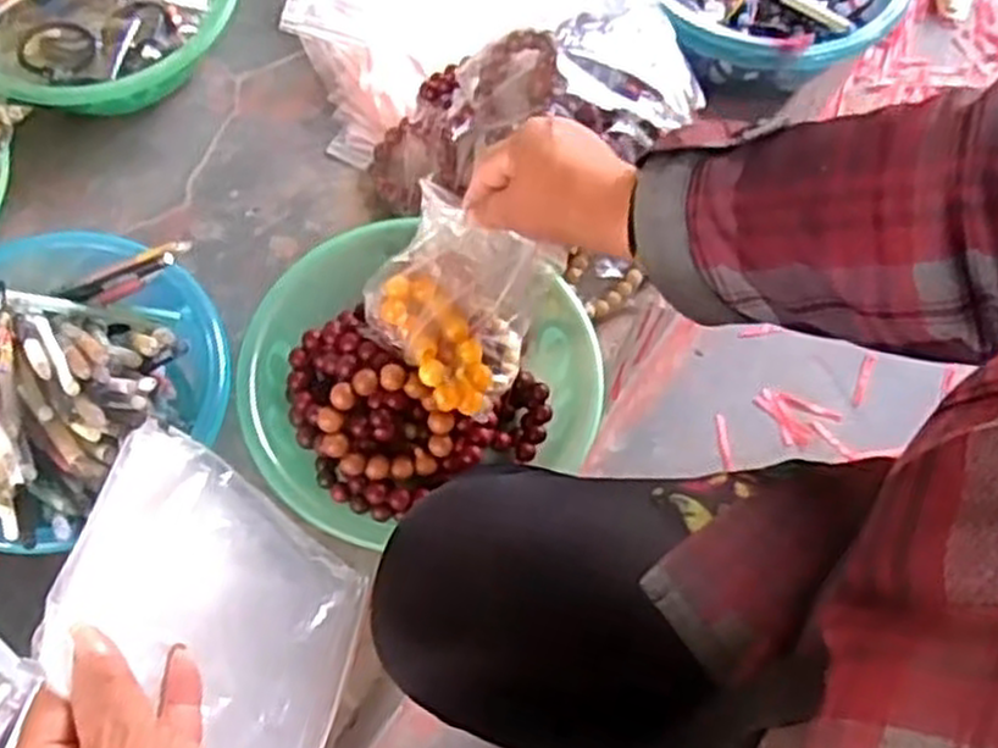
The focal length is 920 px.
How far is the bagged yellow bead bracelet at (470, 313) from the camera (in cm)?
59.6
